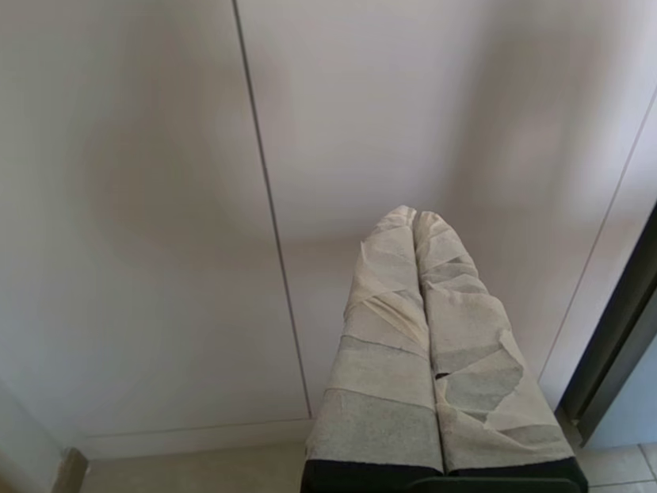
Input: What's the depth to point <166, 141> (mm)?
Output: 588 mm or so.
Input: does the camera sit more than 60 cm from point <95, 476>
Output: yes
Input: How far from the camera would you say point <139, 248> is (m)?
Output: I'd estimate 0.692 m.
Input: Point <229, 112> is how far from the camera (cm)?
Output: About 56.7 cm from the camera.
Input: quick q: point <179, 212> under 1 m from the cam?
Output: yes
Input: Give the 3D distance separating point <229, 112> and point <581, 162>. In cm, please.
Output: approx 43.0 cm
